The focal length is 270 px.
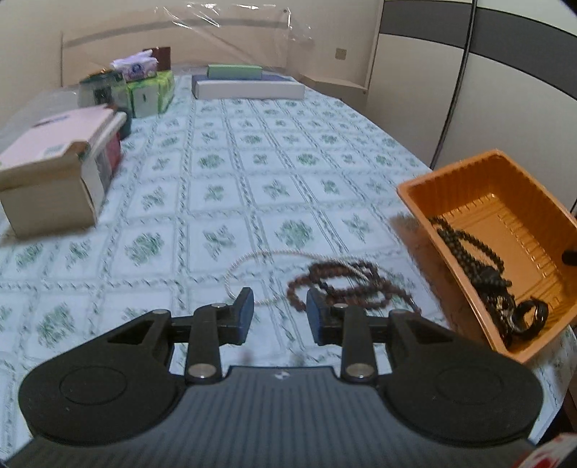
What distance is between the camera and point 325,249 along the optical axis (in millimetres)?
300

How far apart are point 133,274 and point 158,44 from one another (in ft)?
5.697

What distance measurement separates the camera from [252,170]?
16.60 inches

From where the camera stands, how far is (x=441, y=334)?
2.77 inches

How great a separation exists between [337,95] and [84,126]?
165.6 cm

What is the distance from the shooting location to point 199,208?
1.090 ft

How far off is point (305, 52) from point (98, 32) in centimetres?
147.0

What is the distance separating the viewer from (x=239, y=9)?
1.302m

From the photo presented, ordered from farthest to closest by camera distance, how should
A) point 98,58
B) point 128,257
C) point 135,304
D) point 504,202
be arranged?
point 98,58
point 504,202
point 128,257
point 135,304

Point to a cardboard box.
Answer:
[47, 187]

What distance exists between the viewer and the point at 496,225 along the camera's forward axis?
0.963 ft

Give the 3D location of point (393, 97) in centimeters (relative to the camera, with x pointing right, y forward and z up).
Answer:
(78.3, 162.8, 93.5)

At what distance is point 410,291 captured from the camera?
0.261 m

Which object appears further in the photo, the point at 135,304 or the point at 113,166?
the point at 113,166

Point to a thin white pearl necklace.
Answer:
[249,263]

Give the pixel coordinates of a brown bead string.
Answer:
(346, 284)

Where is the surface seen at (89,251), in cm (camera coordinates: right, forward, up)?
(-22.1, 25.0, -2.6)

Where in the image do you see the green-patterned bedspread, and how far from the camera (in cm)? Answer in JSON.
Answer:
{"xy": [216, 162], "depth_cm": 43.3}

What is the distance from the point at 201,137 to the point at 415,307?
0.478 meters

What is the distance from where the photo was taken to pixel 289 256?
284 millimetres

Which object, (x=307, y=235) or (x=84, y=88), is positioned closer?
(x=307, y=235)
